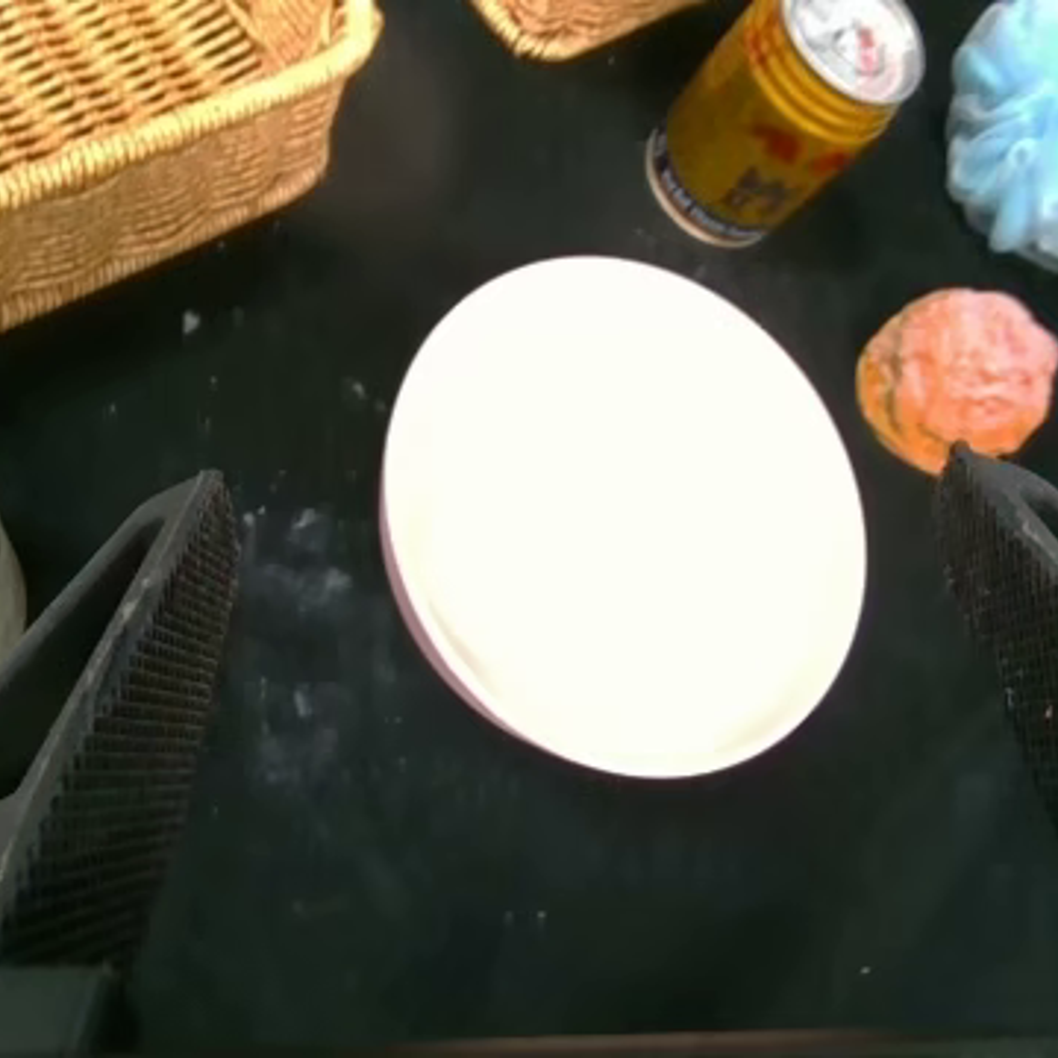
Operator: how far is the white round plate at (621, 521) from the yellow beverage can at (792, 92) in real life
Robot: around 15.8 cm
